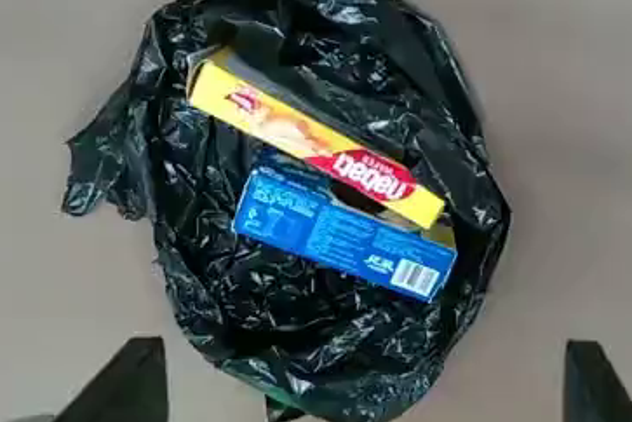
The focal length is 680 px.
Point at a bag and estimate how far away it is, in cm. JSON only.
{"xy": [342, 349], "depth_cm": 57.7}
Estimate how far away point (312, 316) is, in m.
0.607
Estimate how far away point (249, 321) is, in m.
0.614
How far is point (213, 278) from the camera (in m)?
0.598
